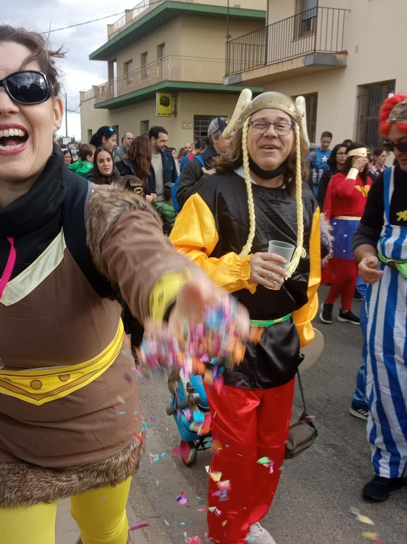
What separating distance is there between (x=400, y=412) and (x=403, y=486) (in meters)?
0.56

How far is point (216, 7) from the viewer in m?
25.8

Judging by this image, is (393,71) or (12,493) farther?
(393,71)

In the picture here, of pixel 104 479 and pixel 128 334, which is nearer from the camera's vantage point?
pixel 104 479

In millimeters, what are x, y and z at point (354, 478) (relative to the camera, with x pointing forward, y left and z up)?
(3744, -957, -1306)

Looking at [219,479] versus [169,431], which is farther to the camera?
[169,431]

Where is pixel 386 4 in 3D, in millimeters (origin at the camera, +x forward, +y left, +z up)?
(14714, -4230, 6175)

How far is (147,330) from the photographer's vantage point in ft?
3.99

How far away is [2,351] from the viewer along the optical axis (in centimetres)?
162

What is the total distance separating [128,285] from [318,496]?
2.68 metres

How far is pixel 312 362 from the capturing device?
10.4 feet

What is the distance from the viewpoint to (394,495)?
353 centimetres

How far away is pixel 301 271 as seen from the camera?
282 centimetres

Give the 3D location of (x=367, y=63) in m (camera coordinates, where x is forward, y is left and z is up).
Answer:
(15.41, -4.03, 5.08)

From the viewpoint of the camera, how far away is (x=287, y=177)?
2.86m

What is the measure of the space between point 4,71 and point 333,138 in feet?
53.0

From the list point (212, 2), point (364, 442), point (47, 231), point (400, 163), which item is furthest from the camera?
point (212, 2)

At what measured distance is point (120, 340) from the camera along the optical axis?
1941 millimetres

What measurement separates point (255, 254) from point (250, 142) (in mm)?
612

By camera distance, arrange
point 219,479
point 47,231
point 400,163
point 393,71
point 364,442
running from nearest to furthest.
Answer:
point 47,231, point 219,479, point 400,163, point 364,442, point 393,71

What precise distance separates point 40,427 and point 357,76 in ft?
51.3

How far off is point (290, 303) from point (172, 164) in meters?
5.84

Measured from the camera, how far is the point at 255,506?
2918 millimetres
